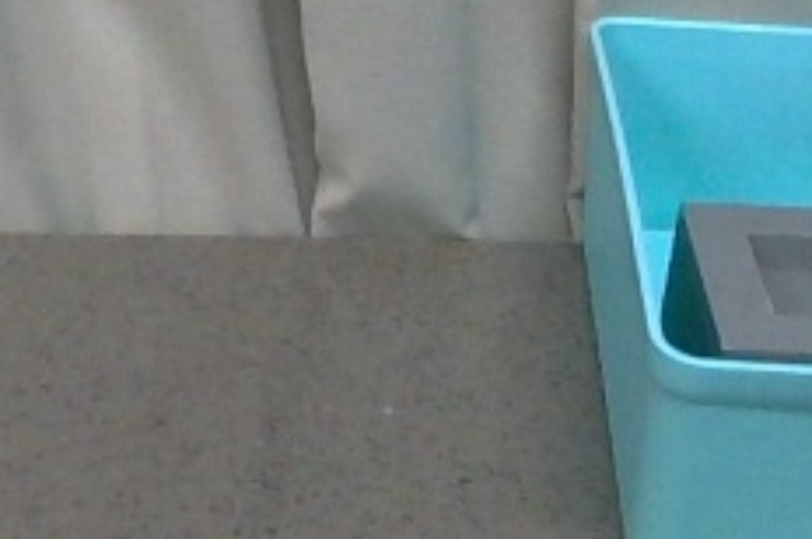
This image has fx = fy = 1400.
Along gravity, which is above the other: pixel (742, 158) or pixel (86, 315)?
pixel (742, 158)
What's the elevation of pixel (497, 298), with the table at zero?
roughly 0.0 inches
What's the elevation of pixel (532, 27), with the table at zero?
roughly 3.9 inches
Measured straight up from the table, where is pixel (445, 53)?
roughly 3.7 inches
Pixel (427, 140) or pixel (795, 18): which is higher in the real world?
pixel (795, 18)
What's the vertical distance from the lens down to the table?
roughly 13.2 inches
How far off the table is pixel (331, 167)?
roughly 1.7 inches
